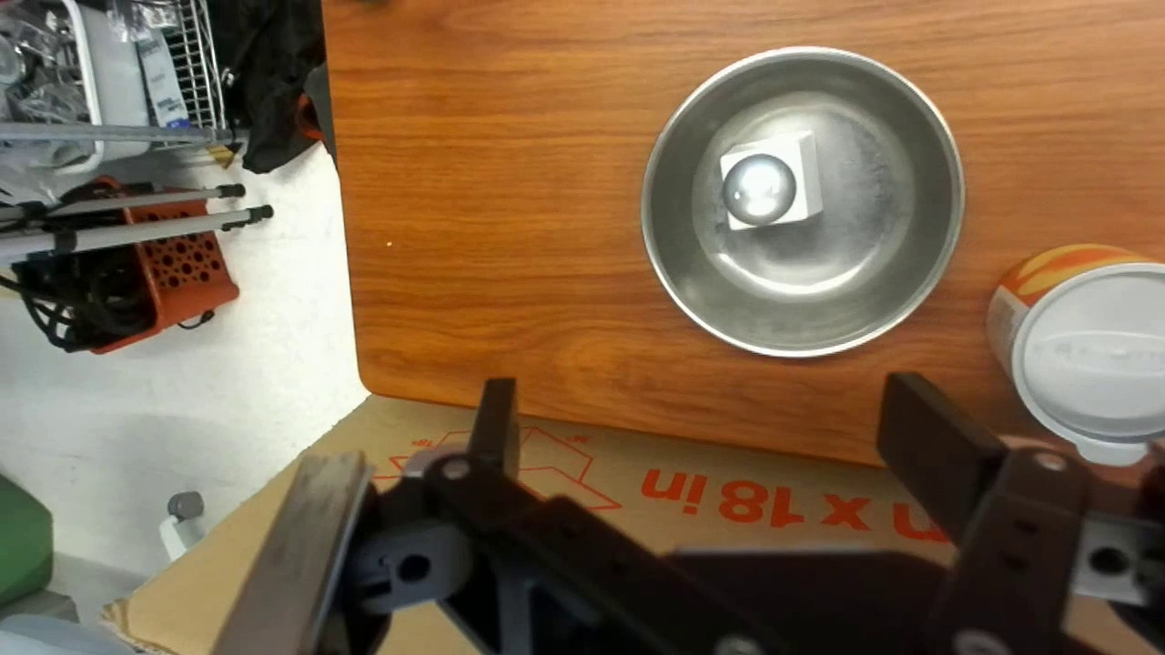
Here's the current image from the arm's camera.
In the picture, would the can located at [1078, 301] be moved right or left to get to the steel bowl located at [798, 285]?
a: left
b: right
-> a
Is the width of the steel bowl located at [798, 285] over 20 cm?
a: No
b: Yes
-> a
